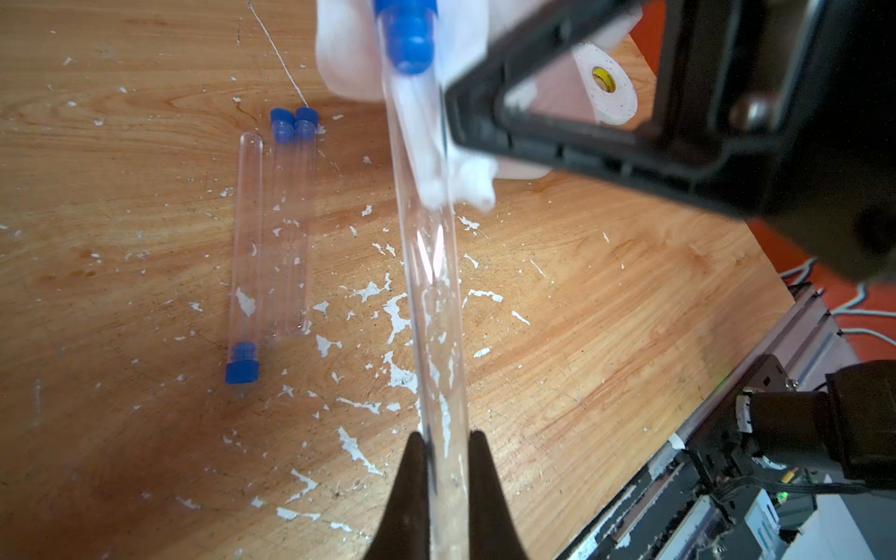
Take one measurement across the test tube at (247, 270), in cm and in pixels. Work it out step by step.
Actual size ~ 16.4 cm
Edge pixels: (241, 384), (255, 134)
Apparent size = sqrt((255 - 241)**2 + (384 - 134)**2) = 250 px
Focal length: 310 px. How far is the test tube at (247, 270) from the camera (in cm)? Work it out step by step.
Depth = focal length * actual size / apparent size = 310 * 16.4 / 250 = 20.3 cm
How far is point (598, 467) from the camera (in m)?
0.252
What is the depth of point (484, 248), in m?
0.279
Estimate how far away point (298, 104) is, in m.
0.254
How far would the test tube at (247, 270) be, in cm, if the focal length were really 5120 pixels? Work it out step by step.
Depth = focal length * actual size / apparent size = 5120 * 16.4 / 250 = 335.9 cm
